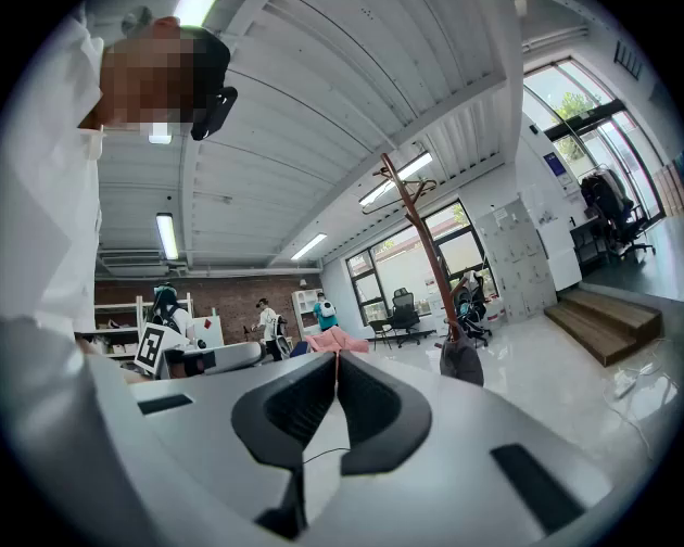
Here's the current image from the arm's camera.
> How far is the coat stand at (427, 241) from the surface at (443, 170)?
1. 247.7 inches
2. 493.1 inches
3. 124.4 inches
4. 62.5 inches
3
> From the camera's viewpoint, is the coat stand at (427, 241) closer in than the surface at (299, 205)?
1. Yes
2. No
1
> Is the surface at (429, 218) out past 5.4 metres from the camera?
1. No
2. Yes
1
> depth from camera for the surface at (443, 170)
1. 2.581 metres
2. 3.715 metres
1
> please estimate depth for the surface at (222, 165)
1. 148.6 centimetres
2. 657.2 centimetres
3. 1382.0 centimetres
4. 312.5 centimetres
1
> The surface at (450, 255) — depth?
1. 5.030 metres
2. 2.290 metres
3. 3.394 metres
3
